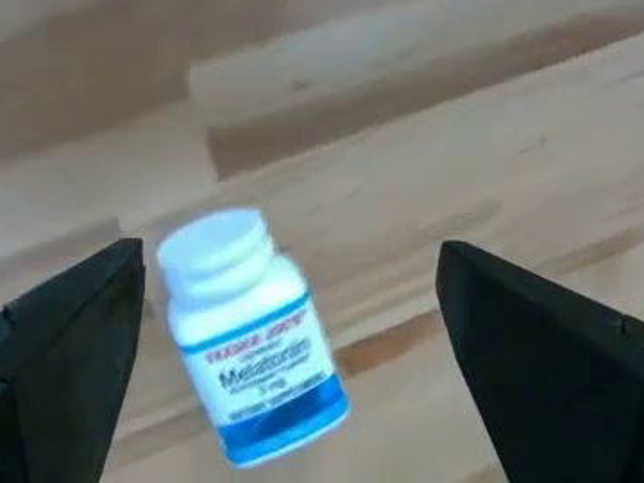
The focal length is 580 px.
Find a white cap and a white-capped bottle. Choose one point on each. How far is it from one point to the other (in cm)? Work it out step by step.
White cap: pixel (208, 254), depth ≈ 20.1 cm
White-capped bottle: pixel (244, 324), depth ≈ 19.3 cm
Offset in the image plane ≈ 2.5 cm
Depth offset = 20.1 - 19.3 = 0.8 cm
Total distance = √(offset in the image plane² + depth offset²) = √(2.5² + 0.8²) = 2.6 cm
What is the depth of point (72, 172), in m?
0.206
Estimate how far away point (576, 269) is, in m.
0.270
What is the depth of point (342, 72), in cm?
22.2
